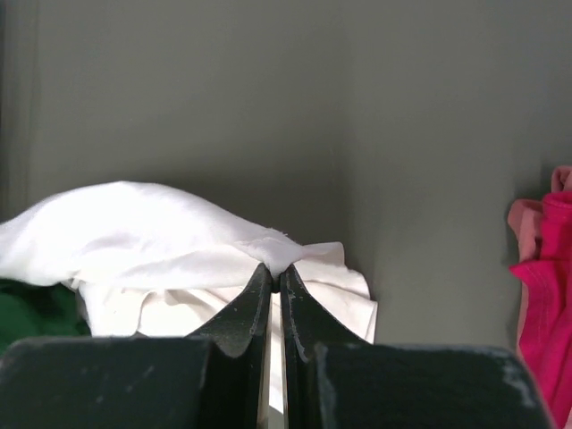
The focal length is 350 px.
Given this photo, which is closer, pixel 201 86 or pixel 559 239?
pixel 559 239

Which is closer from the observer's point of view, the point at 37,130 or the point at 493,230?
the point at 493,230

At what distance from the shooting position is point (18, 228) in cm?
39.8

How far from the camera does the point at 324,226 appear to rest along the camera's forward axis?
32.9 cm

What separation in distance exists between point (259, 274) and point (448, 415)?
0.093m

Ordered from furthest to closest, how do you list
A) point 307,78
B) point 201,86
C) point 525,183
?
point 201,86
point 307,78
point 525,183

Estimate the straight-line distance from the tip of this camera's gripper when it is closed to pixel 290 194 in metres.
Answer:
0.196

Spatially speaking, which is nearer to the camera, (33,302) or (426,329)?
(426,329)

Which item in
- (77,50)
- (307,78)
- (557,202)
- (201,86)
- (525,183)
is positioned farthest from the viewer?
(77,50)

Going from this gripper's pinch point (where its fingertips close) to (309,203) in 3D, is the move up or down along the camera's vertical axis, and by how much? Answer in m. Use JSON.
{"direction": "up", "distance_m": 0.034}

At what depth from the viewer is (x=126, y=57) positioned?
1.332 ft

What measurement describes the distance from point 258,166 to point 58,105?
0.970ft

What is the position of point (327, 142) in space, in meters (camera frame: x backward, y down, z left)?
(-0.327, -0.070, -0.039)

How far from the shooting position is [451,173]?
11.48 inches

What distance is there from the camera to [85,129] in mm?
430

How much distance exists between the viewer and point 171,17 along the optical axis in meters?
0.384

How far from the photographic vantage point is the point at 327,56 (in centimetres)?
32.6

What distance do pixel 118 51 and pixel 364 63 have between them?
0.954 ft

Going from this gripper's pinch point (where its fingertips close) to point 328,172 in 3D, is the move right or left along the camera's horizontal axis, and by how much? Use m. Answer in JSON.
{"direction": "right", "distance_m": 0.043}

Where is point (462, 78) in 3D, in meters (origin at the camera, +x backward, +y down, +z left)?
(-0.288, -0.116, -0.147)

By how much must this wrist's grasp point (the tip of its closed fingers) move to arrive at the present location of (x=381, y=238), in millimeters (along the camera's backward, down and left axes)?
(-163, -2, -88)

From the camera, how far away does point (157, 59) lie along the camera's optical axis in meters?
0.391

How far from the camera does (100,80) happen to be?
0.420m

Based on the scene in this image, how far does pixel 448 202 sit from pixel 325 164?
11.1 centimetres

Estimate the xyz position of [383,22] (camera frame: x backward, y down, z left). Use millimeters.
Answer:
(-309, -173, -87)

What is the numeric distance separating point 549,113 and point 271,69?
9.48 inches

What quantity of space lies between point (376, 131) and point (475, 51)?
0.100 meters
